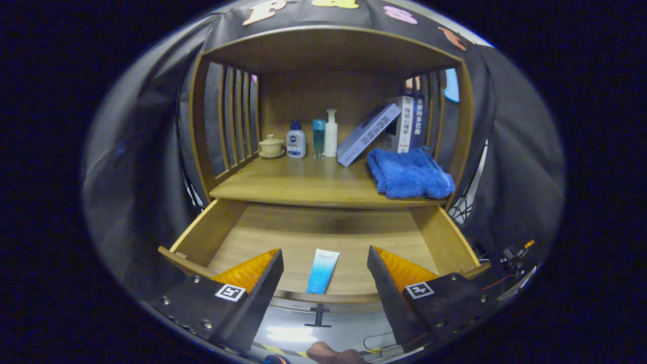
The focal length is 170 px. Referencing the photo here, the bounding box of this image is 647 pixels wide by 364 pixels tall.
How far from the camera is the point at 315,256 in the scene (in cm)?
31.2

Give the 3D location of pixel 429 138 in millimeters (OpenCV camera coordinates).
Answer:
(275, -154, 367)

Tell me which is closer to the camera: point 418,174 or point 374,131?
point 418,174

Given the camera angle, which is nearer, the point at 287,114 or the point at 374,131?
the point at 374,131

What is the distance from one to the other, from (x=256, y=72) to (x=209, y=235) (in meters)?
0.603

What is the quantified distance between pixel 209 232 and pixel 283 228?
0.184 metres

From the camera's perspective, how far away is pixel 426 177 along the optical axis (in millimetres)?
281

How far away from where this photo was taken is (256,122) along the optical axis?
0.520 metres

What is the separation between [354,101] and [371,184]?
37.2cm

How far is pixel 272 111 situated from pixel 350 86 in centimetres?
29.9

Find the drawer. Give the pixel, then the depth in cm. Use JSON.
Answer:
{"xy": [323, 237], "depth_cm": 37.1}

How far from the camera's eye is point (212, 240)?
0.924 feet

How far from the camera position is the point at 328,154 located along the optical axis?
1.794ft

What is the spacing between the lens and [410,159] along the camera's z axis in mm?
364

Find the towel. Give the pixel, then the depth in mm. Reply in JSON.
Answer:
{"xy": [408, 172], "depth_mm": 293}

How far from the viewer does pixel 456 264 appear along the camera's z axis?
0.671 ft

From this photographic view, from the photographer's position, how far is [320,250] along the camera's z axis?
32.6 cm

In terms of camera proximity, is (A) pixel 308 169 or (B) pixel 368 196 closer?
(B) pixel 368 196

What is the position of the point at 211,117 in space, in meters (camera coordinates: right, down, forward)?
(-0.511, -0.361, 0.527)

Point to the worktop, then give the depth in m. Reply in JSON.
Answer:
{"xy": [303, 184], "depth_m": 0.361}
